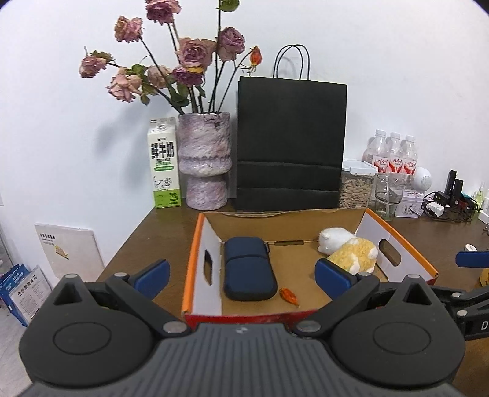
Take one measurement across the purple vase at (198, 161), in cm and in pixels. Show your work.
Actual size ≈ 12.7 cm
Edge pixels: (178, 162), (231, 160)
Apparent size = √((231 − 178)² + (162 − 160)²) = 53 px
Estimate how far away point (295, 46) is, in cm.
47.9
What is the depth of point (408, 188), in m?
0.591
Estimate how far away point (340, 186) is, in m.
0.545
